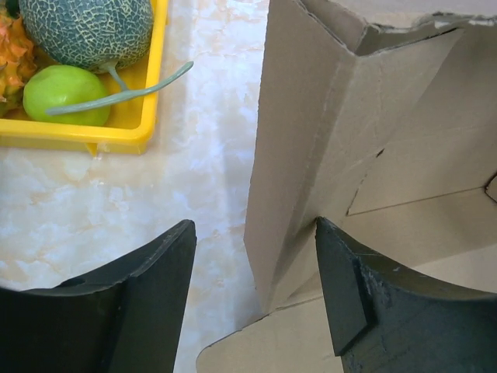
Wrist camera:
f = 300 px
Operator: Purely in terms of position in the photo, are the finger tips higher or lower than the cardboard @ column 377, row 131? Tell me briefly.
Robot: The finger tips are lower in the photo.
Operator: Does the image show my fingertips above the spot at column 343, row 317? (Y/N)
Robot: Y.
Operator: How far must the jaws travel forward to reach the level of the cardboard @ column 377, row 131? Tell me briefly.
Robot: Estimated 1.4 cm.
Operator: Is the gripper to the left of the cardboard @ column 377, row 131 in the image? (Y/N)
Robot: Y
